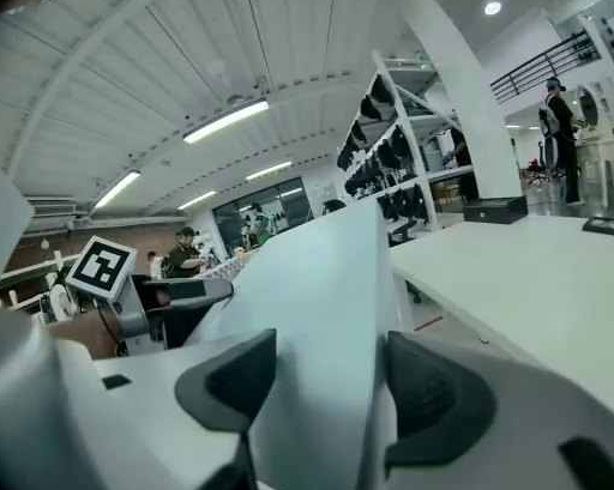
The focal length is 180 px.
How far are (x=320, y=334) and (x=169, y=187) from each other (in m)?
5.529

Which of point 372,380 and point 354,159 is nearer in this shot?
point 372,380

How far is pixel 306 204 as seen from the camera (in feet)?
17.476

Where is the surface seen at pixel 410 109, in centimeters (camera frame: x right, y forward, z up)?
(80.3, 110.6, 110.9)

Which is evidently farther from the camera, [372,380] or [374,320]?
[374,320]

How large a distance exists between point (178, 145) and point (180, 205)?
232.7 cm

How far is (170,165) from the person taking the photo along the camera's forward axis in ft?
10.353

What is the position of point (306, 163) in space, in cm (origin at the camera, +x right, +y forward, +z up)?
(-5.6, 514.7, 243.4)

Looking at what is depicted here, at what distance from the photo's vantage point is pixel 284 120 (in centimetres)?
313.0

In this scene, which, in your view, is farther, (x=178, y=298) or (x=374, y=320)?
(x=178, y=298)

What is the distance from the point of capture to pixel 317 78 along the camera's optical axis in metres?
2.124

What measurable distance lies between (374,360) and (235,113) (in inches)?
108.24

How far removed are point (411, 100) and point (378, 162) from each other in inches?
24.29

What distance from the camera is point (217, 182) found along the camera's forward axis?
462.8 cm

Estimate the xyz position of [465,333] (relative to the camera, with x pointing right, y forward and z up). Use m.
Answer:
(1.067, 0.883, -0.622)

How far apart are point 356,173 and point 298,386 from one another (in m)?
2.457

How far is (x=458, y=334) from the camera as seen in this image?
2.981ft

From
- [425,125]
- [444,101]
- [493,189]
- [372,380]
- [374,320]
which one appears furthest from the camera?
[444,101]

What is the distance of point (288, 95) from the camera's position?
2.246m

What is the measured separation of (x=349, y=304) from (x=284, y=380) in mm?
57

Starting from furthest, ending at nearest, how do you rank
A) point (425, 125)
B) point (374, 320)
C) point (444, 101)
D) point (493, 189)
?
point (444, 101) → point (425, 125) → point (493, 189) → point (374, 320)

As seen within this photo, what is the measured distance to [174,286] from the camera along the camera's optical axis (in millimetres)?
191

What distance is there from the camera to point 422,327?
44.98 inches
